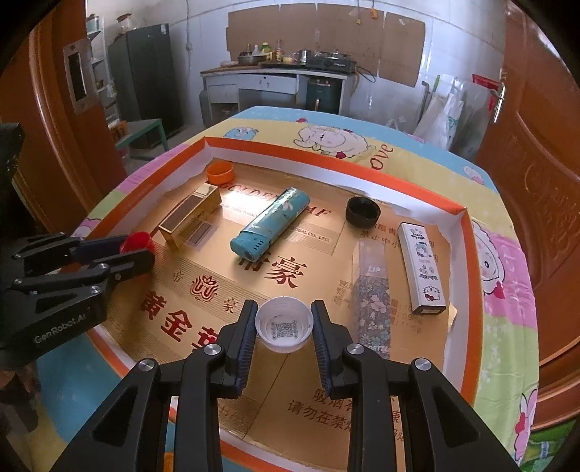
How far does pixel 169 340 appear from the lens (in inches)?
4.80

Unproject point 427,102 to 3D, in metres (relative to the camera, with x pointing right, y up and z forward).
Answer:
(1.146, 1.178, 1.255)

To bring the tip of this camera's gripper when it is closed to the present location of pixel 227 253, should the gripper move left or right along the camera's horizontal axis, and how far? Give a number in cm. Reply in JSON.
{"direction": "left", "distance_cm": 4.5}

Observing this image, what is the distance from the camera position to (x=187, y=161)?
225 millimetres

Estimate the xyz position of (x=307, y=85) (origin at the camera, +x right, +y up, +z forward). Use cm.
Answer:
(15.4, 117.7, 130.0)

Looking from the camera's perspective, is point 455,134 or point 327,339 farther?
point 455,134

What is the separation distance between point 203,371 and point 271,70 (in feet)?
5.63

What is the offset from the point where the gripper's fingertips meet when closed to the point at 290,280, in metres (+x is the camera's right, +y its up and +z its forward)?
(0.002, 0.015, 0.020)

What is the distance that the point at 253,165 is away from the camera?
0.24 m

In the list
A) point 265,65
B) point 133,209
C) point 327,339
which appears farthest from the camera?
point 265,65

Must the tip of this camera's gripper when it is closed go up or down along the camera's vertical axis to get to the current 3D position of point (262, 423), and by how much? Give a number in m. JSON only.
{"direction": "down", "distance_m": 0.059}

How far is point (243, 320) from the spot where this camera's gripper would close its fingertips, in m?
0.04

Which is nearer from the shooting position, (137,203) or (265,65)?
(137,203)

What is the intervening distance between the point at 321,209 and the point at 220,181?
10.8cm

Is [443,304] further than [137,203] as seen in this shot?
No

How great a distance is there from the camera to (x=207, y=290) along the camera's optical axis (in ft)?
0.47

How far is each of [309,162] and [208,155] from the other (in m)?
0.13

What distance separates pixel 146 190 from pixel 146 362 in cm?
18.2

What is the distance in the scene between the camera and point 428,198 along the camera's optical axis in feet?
0.57

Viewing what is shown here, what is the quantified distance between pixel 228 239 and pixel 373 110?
195.8 cm

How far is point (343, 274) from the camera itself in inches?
5.97

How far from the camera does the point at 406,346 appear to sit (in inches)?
4.68

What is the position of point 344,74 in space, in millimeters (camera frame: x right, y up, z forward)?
(377, 1112, 1082)

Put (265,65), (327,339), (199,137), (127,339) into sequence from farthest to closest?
(265,65)
(199,137)
(127,339)
(327,339)

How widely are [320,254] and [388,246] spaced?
0.06 metres

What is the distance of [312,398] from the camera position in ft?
0.34

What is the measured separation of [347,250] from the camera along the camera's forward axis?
0.540 feet
